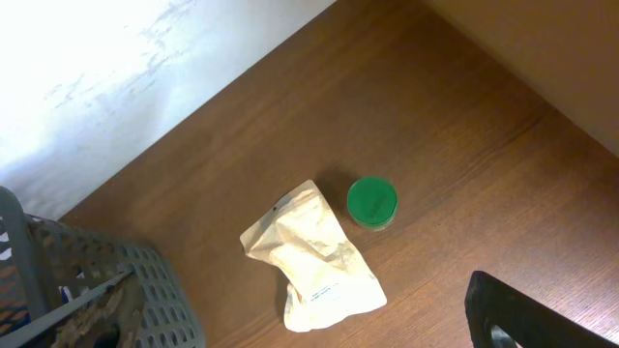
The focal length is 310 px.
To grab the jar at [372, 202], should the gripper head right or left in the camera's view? right
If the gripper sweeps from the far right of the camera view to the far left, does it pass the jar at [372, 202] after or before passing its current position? before
